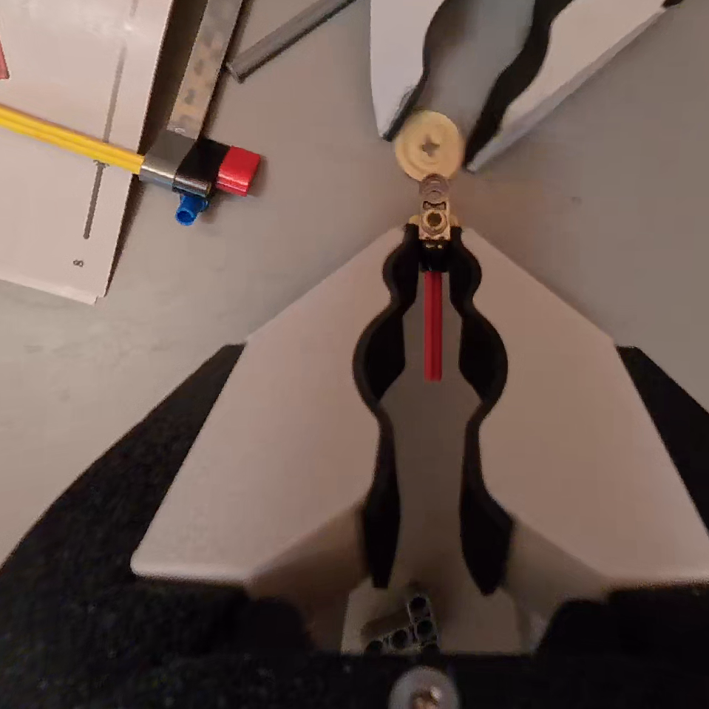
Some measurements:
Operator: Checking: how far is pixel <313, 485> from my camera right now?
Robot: 7.7 centimeters
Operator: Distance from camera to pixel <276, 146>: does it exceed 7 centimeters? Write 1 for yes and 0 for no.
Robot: 1
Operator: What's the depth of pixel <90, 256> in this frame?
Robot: 16.4 centimeters
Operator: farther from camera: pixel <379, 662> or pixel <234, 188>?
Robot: Pixel <234, 188>
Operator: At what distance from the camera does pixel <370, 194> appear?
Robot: 17.2 centimeters
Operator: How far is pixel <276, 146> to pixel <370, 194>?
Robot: 3.0 centimeters
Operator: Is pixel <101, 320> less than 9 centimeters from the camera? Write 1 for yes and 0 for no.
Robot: 0
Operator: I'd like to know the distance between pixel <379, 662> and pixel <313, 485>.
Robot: 2.5 centimeters
